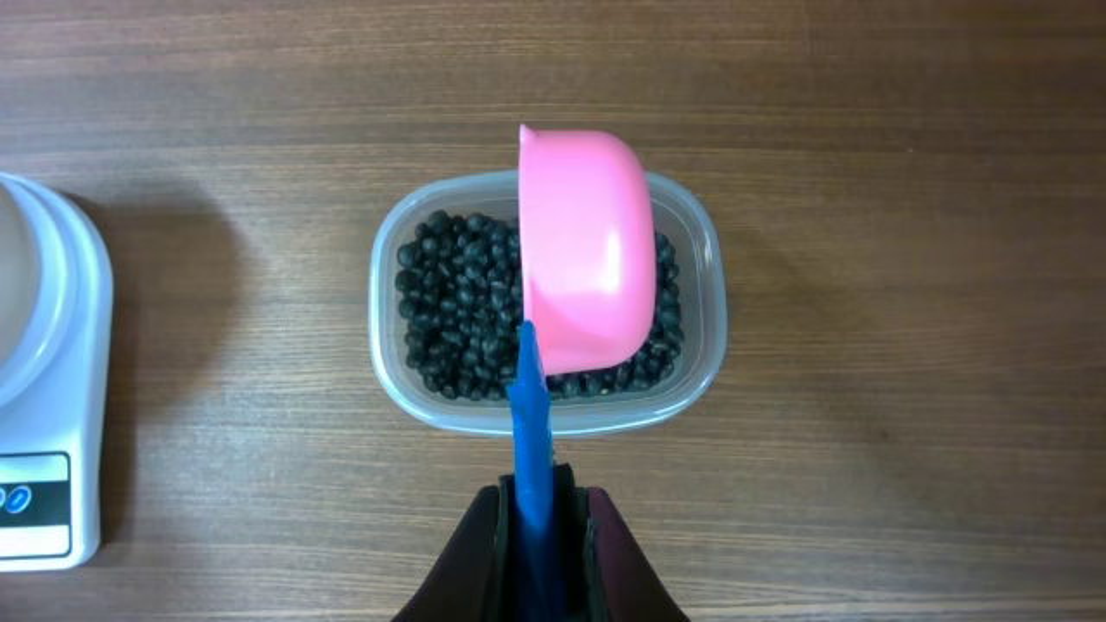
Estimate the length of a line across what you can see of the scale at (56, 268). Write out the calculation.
Physical span: about 20.4 cm
Opposite edges: (56, 194), (56, 567)
Apparent span = 567 - 194 = 373 px
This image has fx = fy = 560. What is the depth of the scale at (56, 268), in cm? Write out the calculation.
Distance from the camera = focal length * physical span / apparent span = 560 * 20.4 / 373 = 30.6 cm
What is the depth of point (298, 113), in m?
0.346
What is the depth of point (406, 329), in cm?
26.6
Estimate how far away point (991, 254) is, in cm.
32.3
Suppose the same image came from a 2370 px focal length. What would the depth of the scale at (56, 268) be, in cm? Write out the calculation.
Distance from the camera = focal length * physical span / apparent span = 2370 * 20.4 / 373 = 129.6 cm
